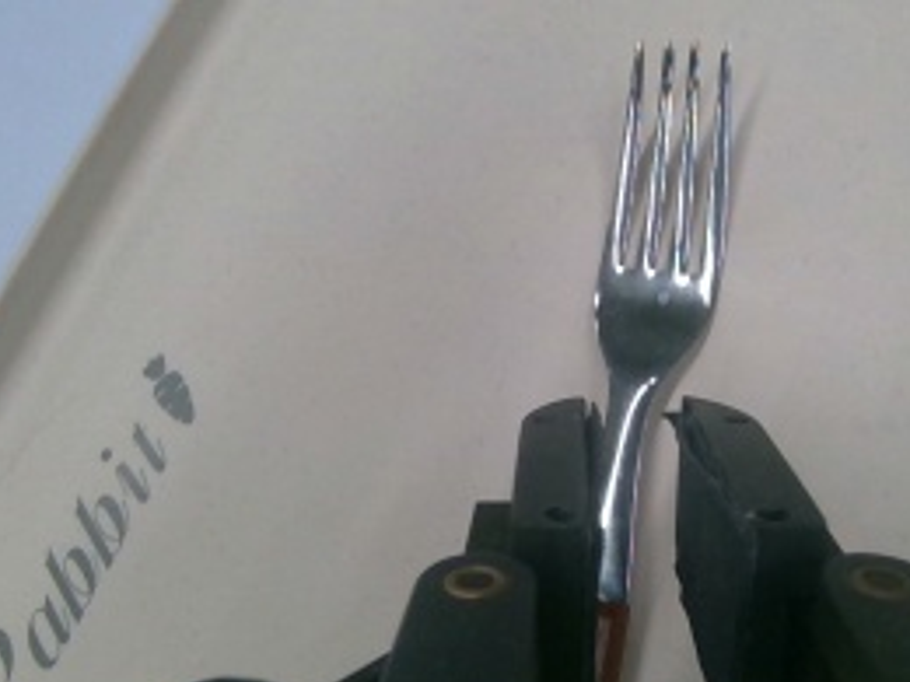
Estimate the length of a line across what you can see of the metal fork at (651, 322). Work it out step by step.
Physical size ≈ 2.1 cm
Edges: (596, 314), (700, 330)
Apparent size = √((700 − 596)² + (330 − 314)²) = 105 px
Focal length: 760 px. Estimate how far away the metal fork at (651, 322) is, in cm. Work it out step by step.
Distance from the camera = focal length × physical size ÷ apparent size = 760 × 2.1 ÷ 105 = 15.2 cm
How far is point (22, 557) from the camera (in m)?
0.17
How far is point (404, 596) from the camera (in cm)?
15.3
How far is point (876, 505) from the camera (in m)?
0.14
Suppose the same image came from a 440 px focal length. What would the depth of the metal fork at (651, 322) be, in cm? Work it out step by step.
Distance from the camera = focal length × physical size ÷ apparent size = 440 × 2.1 ÷ 105 = 8.8 cm
